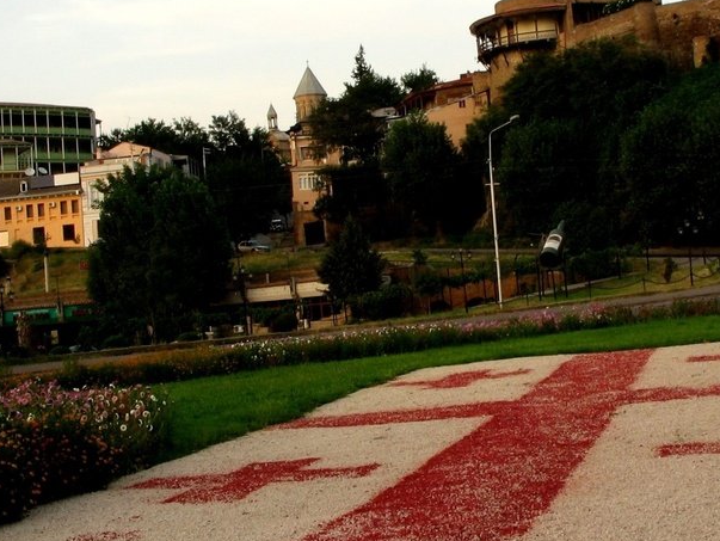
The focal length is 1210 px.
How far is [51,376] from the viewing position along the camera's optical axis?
88.3 feet

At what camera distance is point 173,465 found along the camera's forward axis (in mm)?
15488

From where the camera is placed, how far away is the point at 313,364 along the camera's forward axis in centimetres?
2755

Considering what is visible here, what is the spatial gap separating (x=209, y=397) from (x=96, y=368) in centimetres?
653

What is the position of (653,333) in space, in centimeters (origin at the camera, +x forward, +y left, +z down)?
(2443, -596, 129)

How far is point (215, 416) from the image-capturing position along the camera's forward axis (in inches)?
754

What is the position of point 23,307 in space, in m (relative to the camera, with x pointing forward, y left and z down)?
(71.79, 19.37, 2.09)

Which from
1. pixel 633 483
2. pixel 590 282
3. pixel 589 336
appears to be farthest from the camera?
pixel 590 282

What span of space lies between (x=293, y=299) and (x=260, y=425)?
160ft

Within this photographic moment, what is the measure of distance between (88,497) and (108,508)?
966 mm

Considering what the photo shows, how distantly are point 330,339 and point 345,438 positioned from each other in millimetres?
13667

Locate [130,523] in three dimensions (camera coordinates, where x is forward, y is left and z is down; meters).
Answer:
(11.89, 2.17, 2.40)

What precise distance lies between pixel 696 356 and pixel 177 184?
52.2 m

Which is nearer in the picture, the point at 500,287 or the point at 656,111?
the point at 500,287

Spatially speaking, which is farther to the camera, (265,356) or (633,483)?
(265,356)

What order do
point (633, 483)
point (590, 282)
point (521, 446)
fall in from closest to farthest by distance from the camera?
point (633, 483) < point (521, 446) < point (590, 282)

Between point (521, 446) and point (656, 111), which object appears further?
point (656, 111)

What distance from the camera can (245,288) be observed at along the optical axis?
228 ft

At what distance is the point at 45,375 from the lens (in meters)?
27.8

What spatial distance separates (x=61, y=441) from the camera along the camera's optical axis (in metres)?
14.2

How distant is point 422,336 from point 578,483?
18.1m

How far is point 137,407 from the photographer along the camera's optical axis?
1664 centimetres

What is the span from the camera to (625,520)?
931 cm
